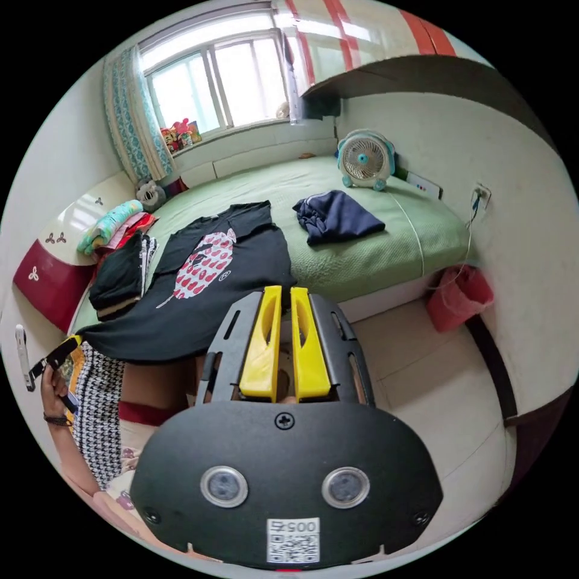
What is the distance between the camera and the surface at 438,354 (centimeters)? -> It's about 65.1 cm away.
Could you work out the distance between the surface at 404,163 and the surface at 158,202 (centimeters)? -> ~221.8 cm
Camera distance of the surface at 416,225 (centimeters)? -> About 48.8 cm from the camera.
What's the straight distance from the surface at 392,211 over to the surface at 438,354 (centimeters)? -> Approximately 75.4 cm.
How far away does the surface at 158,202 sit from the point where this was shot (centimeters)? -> 128.6 cm or so.
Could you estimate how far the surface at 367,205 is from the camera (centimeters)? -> 60.1 cm, roughly.
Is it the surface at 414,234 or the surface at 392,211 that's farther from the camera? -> The surface at 392,211 lies farther out.
